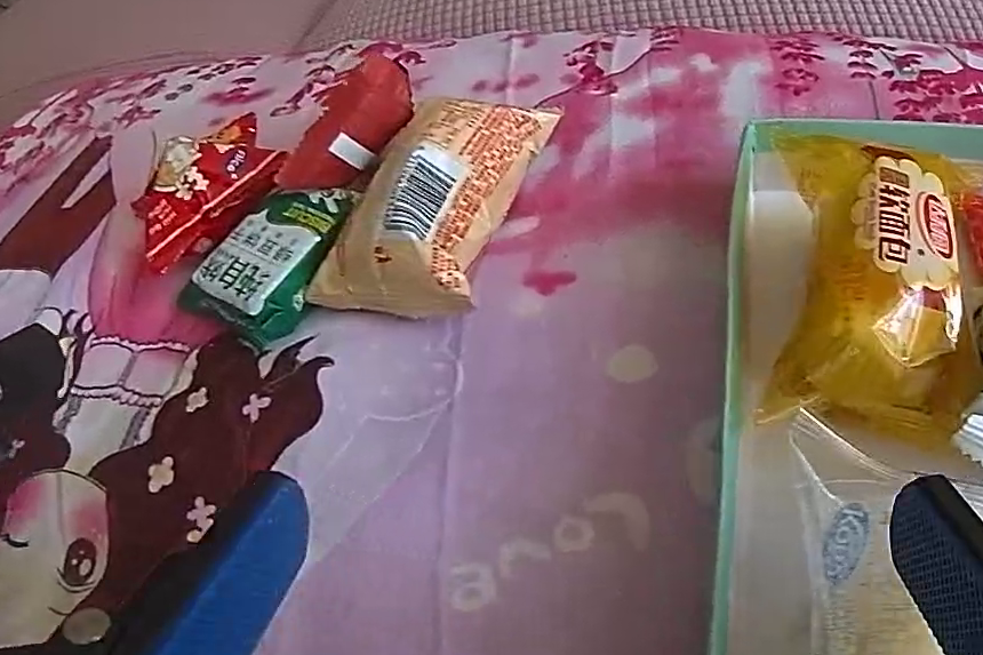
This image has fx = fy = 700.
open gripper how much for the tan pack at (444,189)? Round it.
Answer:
My estimate is 0.05 m.
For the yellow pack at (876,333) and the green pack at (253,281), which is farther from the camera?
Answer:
That would be the green pack.
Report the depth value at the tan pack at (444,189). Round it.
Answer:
Depth: 0.23 m.
